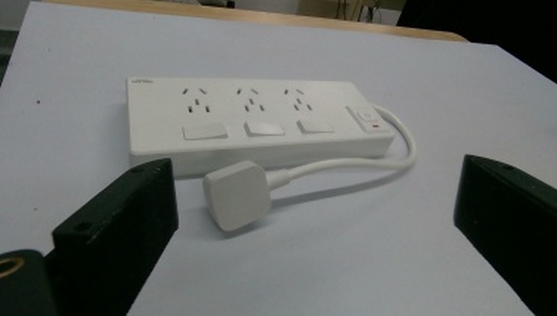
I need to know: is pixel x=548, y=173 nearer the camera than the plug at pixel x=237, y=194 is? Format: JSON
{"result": false}

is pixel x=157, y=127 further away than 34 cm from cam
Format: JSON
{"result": false}

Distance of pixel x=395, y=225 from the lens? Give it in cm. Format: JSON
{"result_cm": 23.9}

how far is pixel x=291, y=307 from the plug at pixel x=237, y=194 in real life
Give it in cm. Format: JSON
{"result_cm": 7.0}

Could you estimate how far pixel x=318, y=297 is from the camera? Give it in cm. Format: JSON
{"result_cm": 18.5}

